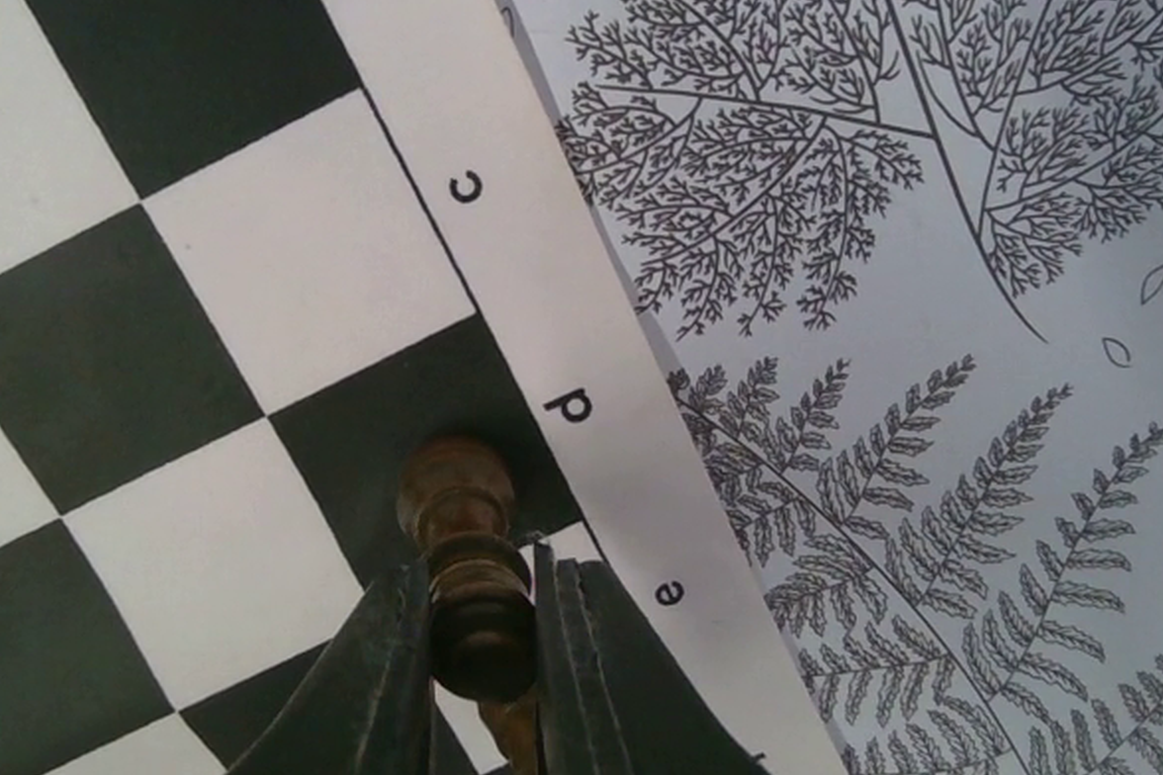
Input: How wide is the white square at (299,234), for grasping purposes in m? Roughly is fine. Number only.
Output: 0.04
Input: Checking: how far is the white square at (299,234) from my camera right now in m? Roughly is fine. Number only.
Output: 0.13
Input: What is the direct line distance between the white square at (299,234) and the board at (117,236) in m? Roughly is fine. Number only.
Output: 0.03
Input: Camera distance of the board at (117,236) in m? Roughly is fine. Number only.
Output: 0.12
